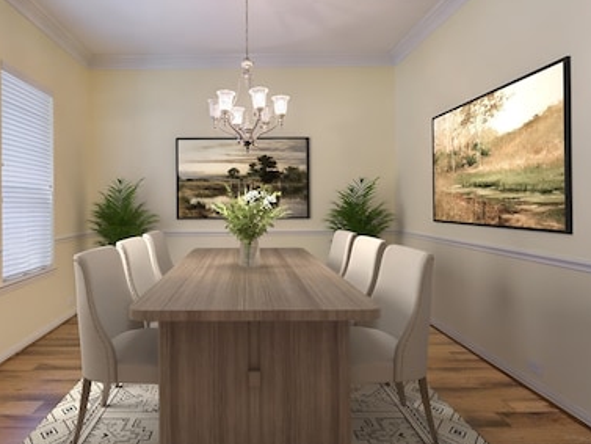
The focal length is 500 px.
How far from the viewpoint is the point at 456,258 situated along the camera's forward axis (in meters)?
4.51

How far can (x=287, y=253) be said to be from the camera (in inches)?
164

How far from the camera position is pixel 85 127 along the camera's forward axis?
5582 millimetres

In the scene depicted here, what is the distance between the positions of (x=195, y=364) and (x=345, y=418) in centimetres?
70

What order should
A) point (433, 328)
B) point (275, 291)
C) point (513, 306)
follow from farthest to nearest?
point (433, 328) > point (513, 306) > point (275, 291)

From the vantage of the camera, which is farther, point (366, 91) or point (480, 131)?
point (366, 91)

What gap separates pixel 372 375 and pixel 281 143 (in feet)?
12.8

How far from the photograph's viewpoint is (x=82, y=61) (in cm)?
543

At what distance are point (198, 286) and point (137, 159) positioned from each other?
148 inches

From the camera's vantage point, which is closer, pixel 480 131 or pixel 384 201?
pixel 480 131

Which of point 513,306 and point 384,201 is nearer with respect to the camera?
point 513,306

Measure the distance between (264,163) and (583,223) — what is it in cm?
364

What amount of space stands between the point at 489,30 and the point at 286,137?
8.70 ft

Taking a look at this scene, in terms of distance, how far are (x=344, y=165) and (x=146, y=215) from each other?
2.41 metres

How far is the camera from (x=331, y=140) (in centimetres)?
605

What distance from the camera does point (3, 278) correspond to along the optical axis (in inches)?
147

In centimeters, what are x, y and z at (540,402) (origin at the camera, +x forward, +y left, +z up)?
(321, -141, -105)

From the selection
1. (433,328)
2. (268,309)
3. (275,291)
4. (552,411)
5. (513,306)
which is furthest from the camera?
(433,328)

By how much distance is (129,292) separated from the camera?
112 inches

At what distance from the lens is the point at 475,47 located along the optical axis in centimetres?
409

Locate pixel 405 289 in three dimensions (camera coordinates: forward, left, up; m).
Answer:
(2.59, -0.53, -0.33)

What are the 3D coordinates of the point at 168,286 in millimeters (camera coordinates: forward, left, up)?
(2452, 632, -317)

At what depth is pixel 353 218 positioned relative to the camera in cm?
575
